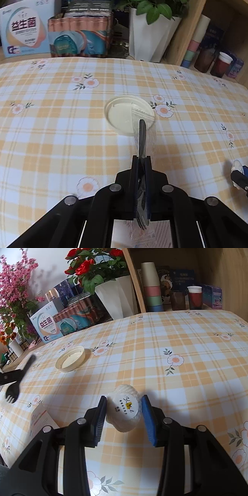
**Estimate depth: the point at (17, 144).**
Roughly 199 millimetres.

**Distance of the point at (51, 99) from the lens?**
Roughly 272 millimetres.

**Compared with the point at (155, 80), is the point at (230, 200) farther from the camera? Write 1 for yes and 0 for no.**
0

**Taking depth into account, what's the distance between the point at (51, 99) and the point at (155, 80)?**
Roughly 256 millimetres.

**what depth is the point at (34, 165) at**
Roughly 185 millimetres.

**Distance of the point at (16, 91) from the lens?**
Roughly 274 millimetres.

